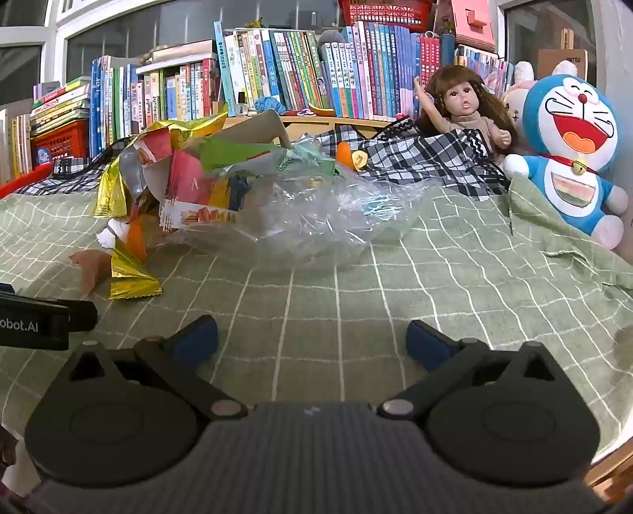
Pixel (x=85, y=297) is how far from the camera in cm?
16.2 centimetres.
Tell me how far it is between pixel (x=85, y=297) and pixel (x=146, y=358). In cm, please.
14.5 centimetres.
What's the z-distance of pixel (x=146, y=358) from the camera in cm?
7.2 centimetres.
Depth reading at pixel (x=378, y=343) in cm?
14.8 centimetres.
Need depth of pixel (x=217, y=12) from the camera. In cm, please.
65.4 centimetres.
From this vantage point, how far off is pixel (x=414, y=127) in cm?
52.5 centimetres.
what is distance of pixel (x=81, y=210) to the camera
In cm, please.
28.2 centimetres.
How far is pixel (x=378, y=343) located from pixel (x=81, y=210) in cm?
36.6 centimetres.
